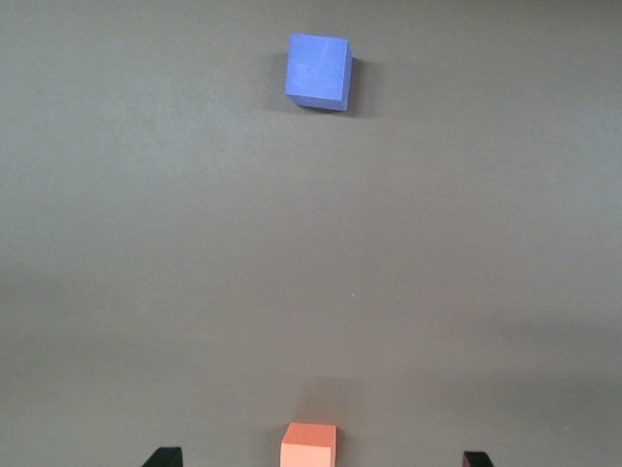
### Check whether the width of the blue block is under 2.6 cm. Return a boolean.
false

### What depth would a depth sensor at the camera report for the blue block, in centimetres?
48.8

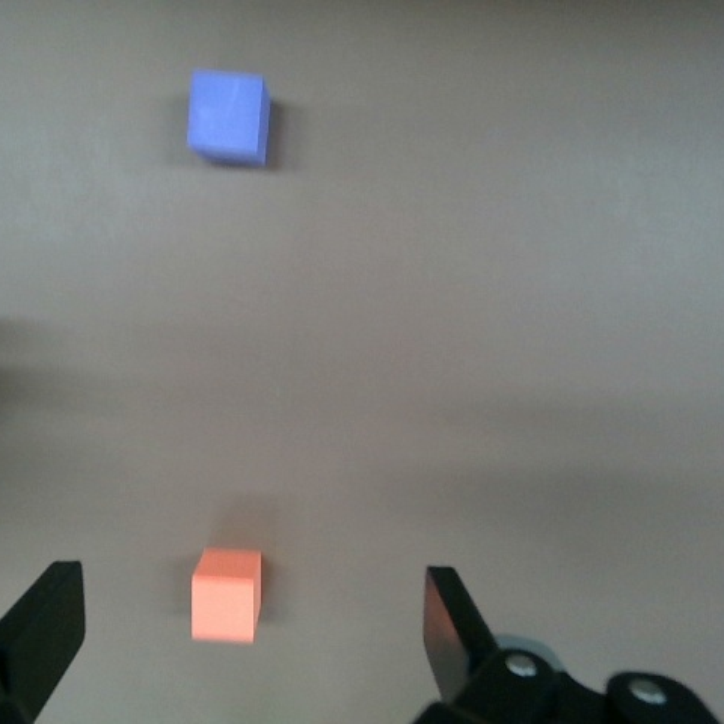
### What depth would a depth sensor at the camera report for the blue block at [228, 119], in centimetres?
48.4

